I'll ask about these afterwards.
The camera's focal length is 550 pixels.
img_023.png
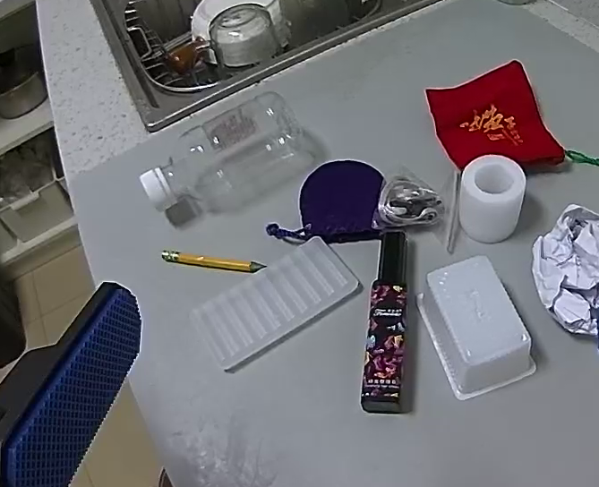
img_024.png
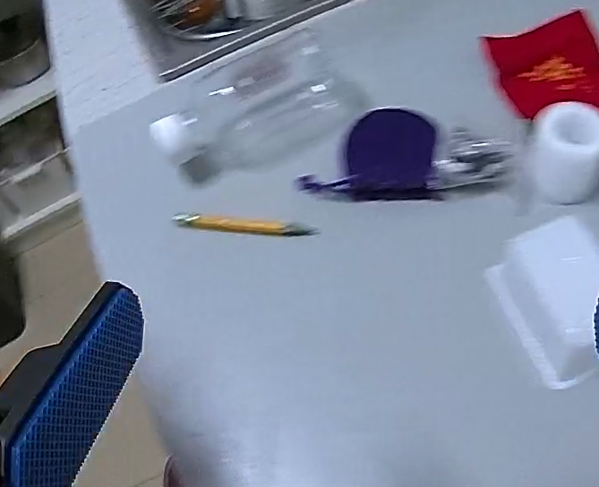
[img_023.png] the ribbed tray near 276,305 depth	36 cm
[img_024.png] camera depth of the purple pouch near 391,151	34 cm
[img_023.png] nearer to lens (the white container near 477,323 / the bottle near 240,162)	The white container
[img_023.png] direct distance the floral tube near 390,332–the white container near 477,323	5 cm
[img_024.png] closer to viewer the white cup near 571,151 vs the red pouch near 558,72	The white cup
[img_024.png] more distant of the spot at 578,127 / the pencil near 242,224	The pencil near 242,224
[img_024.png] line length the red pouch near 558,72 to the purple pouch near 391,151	14 cm
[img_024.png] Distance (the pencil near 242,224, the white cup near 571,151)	19 cm
